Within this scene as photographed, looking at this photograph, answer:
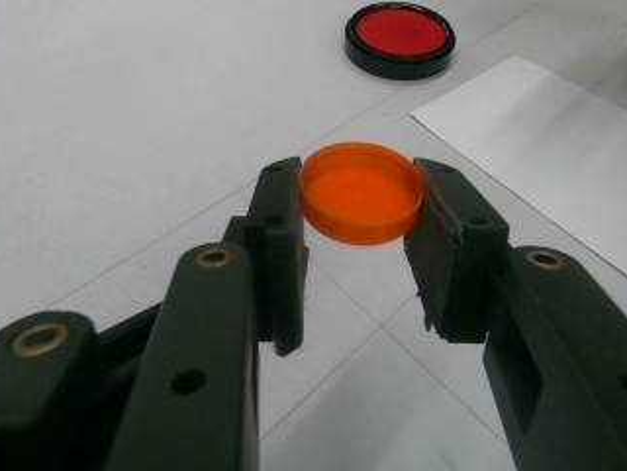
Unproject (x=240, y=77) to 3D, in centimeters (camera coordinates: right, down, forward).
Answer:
(-4.3, -9.4, 25.4)

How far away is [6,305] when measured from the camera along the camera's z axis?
0.546ft

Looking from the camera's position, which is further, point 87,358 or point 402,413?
point 402,413

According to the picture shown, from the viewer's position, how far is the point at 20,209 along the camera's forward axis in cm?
19.4

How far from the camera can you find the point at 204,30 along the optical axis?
28.3cm

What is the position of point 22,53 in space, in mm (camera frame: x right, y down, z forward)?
(-177, -111, 263)

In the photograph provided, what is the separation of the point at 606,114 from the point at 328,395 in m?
0.226

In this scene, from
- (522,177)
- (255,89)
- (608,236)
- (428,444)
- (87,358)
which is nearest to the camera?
(87,358)

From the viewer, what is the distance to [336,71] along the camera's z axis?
259 mm

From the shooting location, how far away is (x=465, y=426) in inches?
5.60

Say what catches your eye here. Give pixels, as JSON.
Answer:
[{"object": "orange cap", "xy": [361, 193]}]

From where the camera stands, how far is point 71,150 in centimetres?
21.6

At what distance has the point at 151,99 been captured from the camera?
24.1 cm

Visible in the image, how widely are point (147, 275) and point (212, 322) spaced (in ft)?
0.405

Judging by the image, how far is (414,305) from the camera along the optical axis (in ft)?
0.554

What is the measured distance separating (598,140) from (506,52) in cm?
8.9

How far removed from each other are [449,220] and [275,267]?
0.037 meters

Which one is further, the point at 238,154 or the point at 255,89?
the point at 255,89
